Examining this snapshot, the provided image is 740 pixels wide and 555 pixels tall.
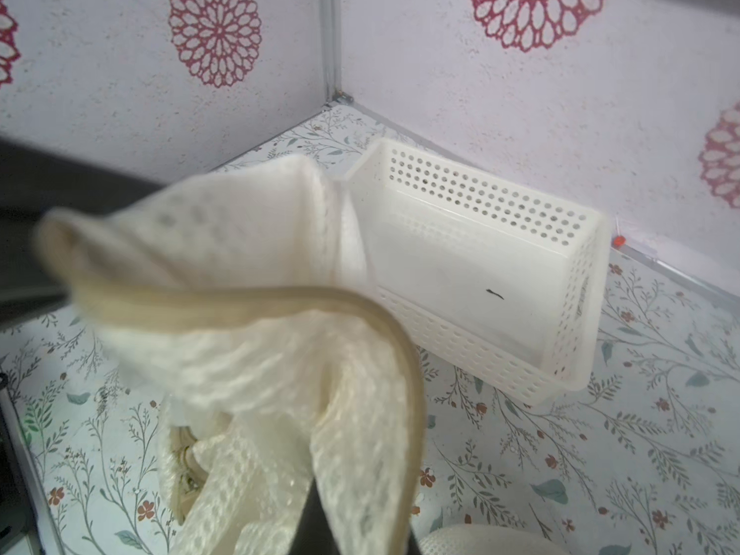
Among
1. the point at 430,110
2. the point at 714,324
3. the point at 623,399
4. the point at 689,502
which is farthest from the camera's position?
the point at 430,110

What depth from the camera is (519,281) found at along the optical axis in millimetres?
479

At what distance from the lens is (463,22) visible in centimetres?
54.8

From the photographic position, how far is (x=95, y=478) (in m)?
0.322

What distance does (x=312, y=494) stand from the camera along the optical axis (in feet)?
0.245

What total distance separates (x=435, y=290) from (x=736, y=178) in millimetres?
397

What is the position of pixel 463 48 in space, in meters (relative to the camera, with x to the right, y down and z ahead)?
(0.158, -0.363, 0.570)

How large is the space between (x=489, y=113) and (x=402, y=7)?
9.38 inches

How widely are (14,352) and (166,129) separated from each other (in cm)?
39.7

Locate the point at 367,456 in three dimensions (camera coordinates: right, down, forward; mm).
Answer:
(-1, 34, 68)

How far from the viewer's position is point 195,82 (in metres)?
0.579

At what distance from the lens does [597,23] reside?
0.447 m

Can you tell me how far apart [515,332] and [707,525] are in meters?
0.226

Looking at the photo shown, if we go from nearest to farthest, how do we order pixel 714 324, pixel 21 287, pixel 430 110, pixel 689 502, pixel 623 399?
pixel 21 287, pixel 689 502, pixel 623 399, pixel 714 324, pixel 430 110

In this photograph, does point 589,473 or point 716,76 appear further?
point 716,76

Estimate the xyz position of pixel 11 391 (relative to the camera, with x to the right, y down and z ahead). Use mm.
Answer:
(-417, 124, 364)

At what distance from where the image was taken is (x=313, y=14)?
0.679 metres

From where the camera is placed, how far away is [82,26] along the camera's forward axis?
43.3cm

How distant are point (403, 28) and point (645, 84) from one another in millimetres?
396

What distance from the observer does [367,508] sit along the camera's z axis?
0.063 m

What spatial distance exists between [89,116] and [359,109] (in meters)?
0.516

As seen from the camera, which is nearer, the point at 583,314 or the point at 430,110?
the point at 583,314
